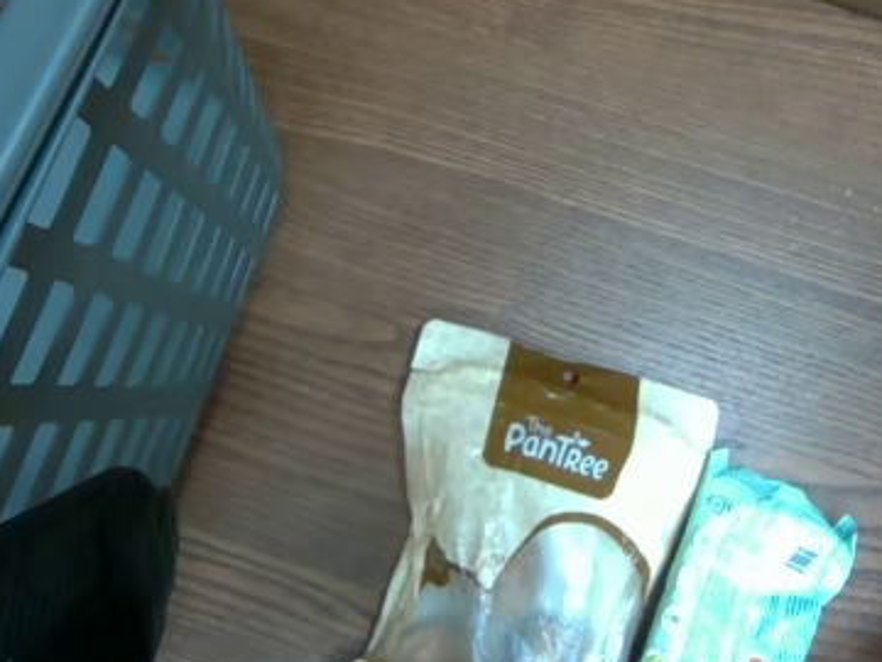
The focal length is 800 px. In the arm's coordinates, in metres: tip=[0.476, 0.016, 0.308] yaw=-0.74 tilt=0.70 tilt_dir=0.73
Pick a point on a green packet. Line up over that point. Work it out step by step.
Green packet: at (765, 560)
Where the gripper would land: (490, 454)
Error right in the image ≈ 0.132 m
Error up in the image ≈ -0.048 m
Image right, in the arm's axes = (cos(yaw), sin(yaw)) = (cos(-0.74), sin(-0.74)) = (0.738, -0.674)
Image up, in the arm's axes = (-sin(yaw), cos(yaw)) = (0.674, 0.738)
Move = error right · image right + error up · image up = 0.132 · (0.738, -0.674) + (-0.048) · (0.674, 0.738) = (0.065, -0.124) m
New position = tip + move = (0.476, 0.016) + (0.065, -0.124) = (0.541, -0.108) m
Length of the move = √(0.065² + (-0.124)²) = 0.140 m
Lined up before moving (within 0.02 m)? 0.140 ≥ 0.02, so no
